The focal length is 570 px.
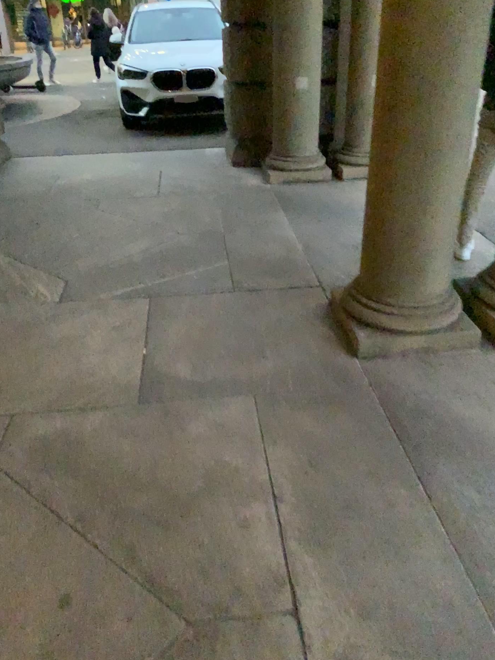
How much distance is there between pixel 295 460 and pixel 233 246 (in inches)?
82.1

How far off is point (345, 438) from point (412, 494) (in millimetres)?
337

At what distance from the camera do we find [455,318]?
2.72 meters

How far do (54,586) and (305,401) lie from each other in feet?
3.79

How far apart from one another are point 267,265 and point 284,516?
2.01 m

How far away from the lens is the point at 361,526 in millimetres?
1788

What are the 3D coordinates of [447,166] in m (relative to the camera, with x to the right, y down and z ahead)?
(0.81, -0.67, 2.30)

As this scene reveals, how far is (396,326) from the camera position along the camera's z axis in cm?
264

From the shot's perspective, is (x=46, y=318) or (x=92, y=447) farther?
(x=46, y=318)

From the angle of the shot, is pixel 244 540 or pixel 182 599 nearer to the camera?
pixel 182 599

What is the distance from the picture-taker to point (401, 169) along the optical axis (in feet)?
7.70

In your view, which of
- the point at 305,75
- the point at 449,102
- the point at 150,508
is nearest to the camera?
the point at 150,508

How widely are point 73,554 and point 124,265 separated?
7.17 feet

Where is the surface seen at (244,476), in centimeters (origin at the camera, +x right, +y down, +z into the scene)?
(-1, 51, 199)

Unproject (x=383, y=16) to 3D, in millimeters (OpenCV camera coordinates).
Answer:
(519, -1198, 2153)

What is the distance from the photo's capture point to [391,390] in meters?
2.41

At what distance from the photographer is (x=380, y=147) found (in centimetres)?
235

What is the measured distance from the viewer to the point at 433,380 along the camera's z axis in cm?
248

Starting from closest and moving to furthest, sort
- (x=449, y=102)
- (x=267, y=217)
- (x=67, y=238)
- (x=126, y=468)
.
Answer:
(x=126, y=468)
(x=449, y=102)
(x=67, y=238)
(x=267, y=217)

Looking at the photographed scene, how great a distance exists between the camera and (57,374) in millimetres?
2550

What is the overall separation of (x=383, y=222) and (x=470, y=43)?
0.75m

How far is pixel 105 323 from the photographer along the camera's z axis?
294 cm
